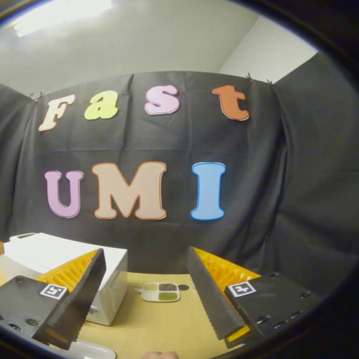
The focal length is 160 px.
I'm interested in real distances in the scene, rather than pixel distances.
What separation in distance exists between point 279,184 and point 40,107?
1.612m

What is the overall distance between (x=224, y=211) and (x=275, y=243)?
375mm

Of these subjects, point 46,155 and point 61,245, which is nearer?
point 61,245

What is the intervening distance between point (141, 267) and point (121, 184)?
1.641ft

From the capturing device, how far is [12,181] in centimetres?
64.4

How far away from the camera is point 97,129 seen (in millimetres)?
723

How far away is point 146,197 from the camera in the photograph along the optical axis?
71.6 cm

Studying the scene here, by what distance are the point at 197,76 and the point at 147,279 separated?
4.259ft

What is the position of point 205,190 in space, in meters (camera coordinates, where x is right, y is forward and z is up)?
(0.124, 0.741, -0.056)

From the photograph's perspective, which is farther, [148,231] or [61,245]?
[148,231]

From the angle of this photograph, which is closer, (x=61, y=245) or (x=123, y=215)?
(x=61, y=245)

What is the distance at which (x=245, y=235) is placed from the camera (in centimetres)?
75.1

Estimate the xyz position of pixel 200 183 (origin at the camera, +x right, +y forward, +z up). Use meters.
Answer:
(0.100, 0.741, -0.019)

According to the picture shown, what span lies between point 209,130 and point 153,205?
0.495 m

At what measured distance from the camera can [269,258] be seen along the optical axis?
2.253 ft

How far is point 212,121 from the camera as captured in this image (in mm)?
766

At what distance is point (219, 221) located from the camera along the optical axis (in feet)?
2.422

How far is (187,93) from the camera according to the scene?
771mm

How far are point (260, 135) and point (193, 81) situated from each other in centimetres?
50.9

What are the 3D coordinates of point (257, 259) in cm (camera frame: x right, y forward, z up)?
(48.6, 75.0, -50.6)

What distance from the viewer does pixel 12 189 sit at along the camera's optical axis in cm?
63.6
